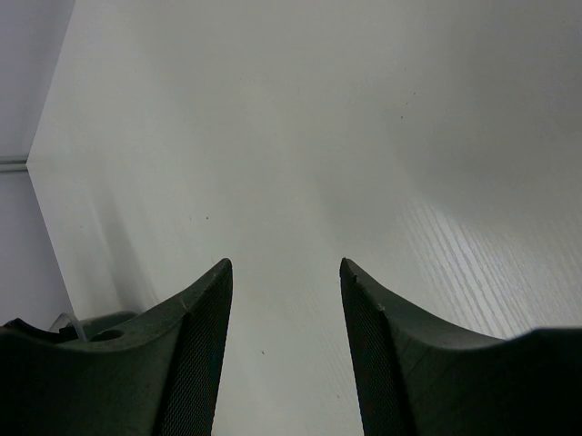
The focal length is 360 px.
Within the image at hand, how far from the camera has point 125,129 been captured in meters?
0.426

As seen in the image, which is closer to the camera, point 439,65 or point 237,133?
point 439,65

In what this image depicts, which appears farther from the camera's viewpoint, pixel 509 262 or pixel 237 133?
pixel 237 133

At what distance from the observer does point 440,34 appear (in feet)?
0.602

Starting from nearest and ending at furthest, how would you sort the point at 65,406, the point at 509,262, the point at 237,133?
the point at 65,406
the point at 509,262
the point at 237,133

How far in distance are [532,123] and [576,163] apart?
25 millimetres

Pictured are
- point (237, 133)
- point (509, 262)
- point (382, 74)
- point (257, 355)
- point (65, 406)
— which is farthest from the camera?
point (257, 355)

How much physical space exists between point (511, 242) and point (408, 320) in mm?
125

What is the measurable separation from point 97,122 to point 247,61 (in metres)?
0.303

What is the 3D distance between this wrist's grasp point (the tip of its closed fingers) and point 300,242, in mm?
123

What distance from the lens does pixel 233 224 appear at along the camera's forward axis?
322mm

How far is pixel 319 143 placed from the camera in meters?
0.245

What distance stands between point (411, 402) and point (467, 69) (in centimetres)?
17.2

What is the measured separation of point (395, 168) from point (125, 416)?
0.189 m

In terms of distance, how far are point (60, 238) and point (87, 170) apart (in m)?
0.232

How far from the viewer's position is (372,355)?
0.094 m

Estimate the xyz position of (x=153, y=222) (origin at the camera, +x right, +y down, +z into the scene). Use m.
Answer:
(-0.162, 0.004, 0.421)

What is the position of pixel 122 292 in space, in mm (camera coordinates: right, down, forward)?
(-246, 108, 519)

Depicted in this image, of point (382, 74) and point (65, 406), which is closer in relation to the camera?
point (65, 406)

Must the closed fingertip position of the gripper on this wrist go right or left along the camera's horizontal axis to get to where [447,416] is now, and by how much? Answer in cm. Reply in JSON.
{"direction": "right", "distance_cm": 2.7}

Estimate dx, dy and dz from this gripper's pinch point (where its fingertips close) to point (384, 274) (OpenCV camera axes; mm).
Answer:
(63, 15, 80)

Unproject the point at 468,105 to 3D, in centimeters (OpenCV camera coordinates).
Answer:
(9.2, -5.8, 18.0)

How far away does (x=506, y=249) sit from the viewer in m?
0.180

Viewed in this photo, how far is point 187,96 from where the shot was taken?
0.335 meters

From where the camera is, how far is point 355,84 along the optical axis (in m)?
0.220

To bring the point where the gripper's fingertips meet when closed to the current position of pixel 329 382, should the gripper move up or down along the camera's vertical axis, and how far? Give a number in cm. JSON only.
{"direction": "down", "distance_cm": 10.8}

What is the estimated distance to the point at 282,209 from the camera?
0.279 meters
